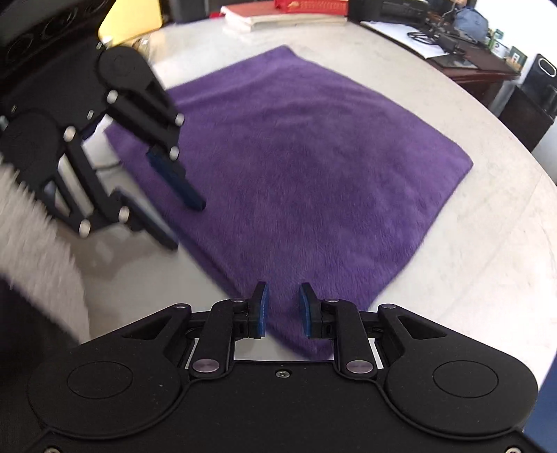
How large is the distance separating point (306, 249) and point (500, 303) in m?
0.194

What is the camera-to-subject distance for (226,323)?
7.9 cm

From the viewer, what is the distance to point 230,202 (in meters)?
0.207

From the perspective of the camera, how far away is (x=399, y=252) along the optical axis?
0.624 ft

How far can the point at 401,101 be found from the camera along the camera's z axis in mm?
314

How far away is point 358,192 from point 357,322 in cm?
15.4

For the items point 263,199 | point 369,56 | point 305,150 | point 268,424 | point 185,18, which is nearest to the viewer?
point 268,424

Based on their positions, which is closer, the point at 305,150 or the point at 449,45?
the point at 305,150

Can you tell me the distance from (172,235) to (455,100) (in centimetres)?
48.7

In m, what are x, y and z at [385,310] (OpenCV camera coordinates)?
(0.038, 0.030, 0.088)

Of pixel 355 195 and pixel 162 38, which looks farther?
pixel 162 38

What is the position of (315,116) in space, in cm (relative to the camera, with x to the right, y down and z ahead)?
(3.7, -12.5, 26.7)

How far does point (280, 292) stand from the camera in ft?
0.563

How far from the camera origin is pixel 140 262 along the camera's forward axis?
0.181 metres

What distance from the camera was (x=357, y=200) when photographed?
0.212m

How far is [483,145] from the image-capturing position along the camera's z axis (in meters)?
0.287

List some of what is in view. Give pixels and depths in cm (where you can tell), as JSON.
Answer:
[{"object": "towel", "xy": [313, 156], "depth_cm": 23.4}, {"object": "cluttered desk", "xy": [452, 45], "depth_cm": 55.7}, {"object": "yellow folder", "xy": [128, 21]}]
